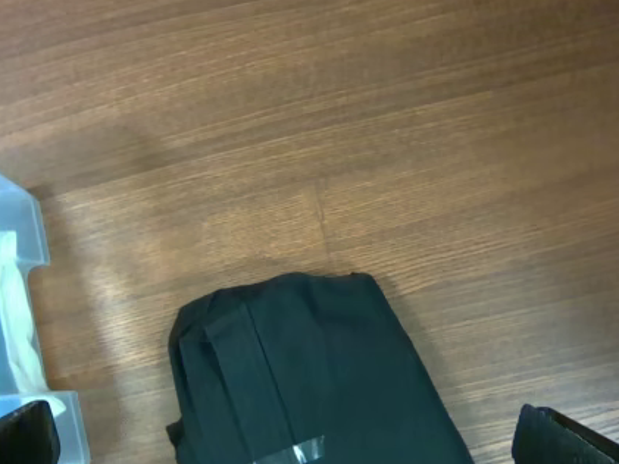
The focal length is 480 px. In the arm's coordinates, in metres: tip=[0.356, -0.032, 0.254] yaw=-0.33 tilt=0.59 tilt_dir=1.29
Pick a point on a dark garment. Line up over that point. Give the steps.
Dark garment: at (296, 363)
Spot straight below the gripper: (310, 358)
Offset right in the image ≈ -0.009 m
Offset up in the image ≈ -0.003 m
Image right, in the arm's axes = (cos(yaw), sin(yaw)) = (cos(-0.33), sin(-0.33)) = (0.946, -0.324)
Image up, in the arm's axes = (-sin(yaw), cos(yaw)) = (0.324, 0.946)
Move = offset right × image right + offset up × image up = -0.009 × (0.946, -0.324) + (-0.003) × (0.324, 0.946) = (-0.009, 0.000) m
Goal = tip + move = (0.356, -0.032) + (-0.009, 0.000) = (0.347, -0.032) m
Length of the move = √((-0.009)² + 0.000²) = 0.009 m
Lined up to begin with (within 0.02 m)? 0.009 < 0.02, so yes
